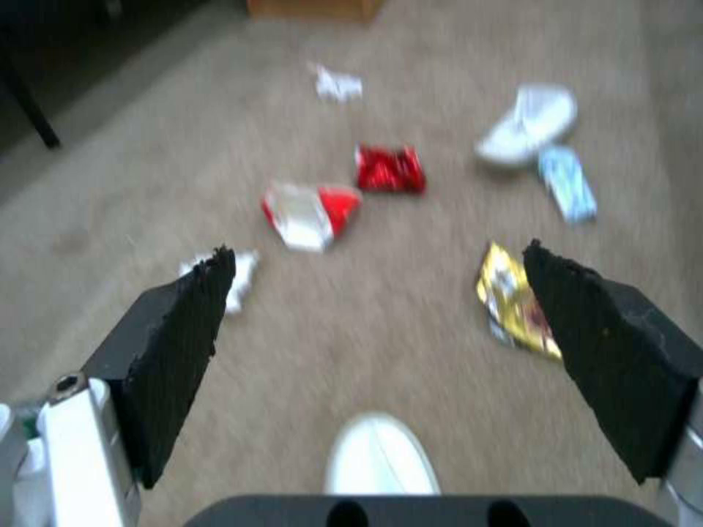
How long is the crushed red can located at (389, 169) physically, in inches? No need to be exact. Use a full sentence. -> The object referred to as the crushed red can located at (389, 169) is roughly 4 in long.
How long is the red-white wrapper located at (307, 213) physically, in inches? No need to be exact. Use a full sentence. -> The object referred to as the red-white wrapper located at (307, 213) is roughly 5 in long.
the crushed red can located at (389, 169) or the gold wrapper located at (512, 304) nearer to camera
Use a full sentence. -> Of the crushed red can located at (389, 169) and the gold wrapper located at (512, 304), the shallower in depth is the gold wrapper.
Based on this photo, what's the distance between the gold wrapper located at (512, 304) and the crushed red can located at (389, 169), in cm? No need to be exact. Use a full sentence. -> The distance separating the gold wrapper located at (512, 304) and the crushed red can located at (389, 169) is roughly 25 cm.
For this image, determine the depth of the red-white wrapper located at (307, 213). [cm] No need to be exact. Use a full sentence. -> Measured from the camera, the red-white wrapper located at (307, 213) is 52 cm away.
